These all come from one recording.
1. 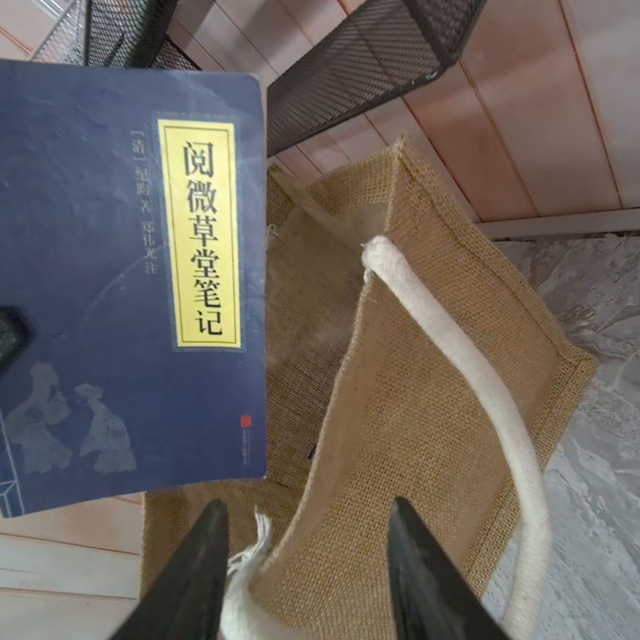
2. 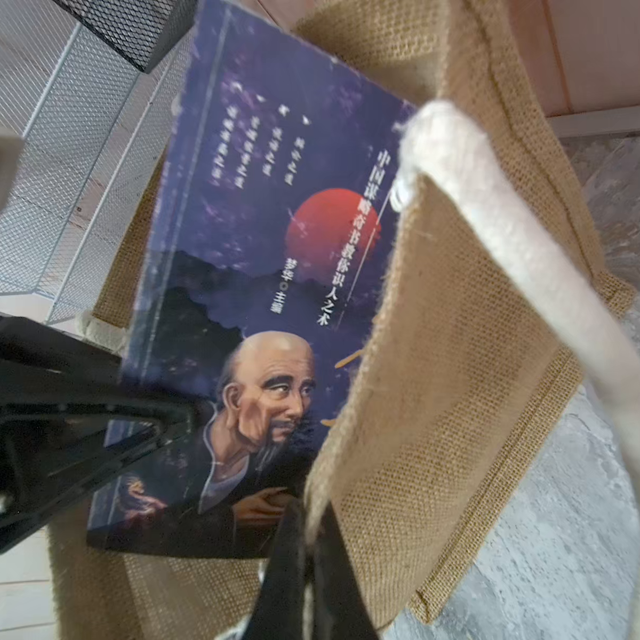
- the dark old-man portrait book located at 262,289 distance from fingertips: 73 millimeters.
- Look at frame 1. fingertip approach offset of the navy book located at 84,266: 68 millimeters.
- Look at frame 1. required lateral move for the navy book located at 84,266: Left.
